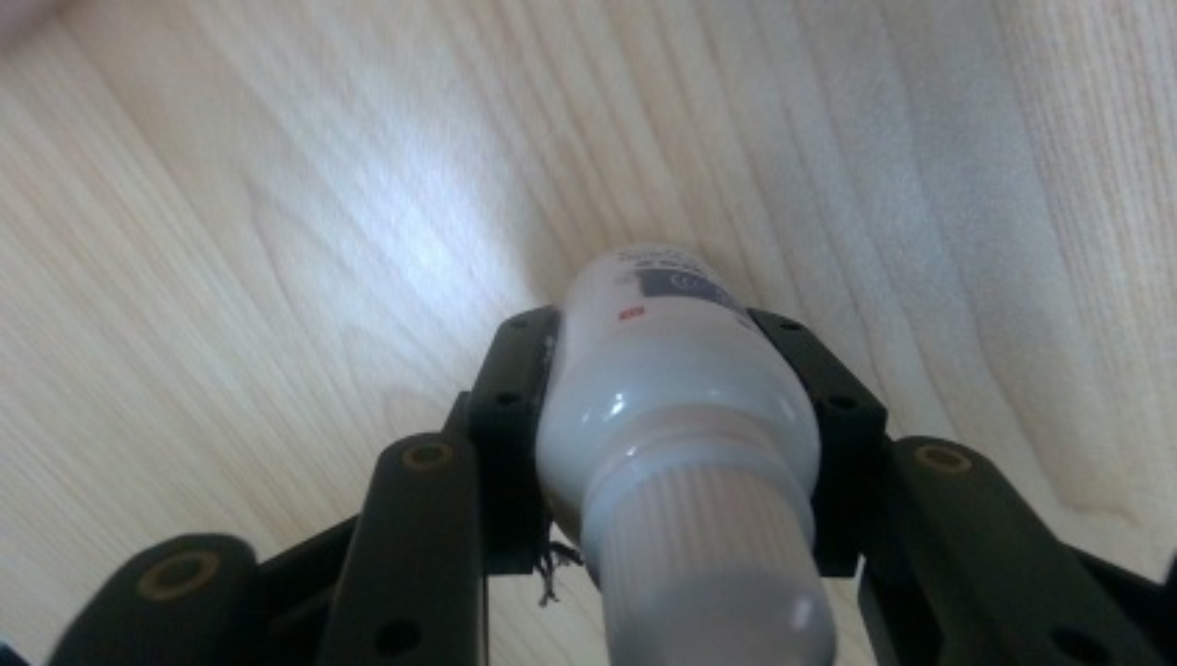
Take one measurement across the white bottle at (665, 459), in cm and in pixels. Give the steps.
True size ~ 3.4 cm
Opposite edges: (541, 469), (817, 447)
Size in the image = sqrt((817 - 541)**2 + (469 - 447)**2) = 277 px
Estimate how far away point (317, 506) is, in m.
0.135
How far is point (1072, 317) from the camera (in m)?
0.118
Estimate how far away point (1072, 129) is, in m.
0.106
